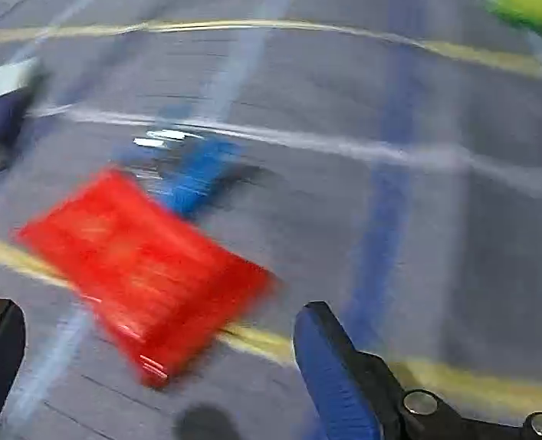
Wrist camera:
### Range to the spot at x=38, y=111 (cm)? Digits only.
28

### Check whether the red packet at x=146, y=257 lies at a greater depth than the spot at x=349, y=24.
no

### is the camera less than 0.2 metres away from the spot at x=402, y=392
yes

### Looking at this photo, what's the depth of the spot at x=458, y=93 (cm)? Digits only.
25

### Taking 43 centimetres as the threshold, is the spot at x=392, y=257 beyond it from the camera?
no

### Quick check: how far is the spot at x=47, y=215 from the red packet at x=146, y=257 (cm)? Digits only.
7

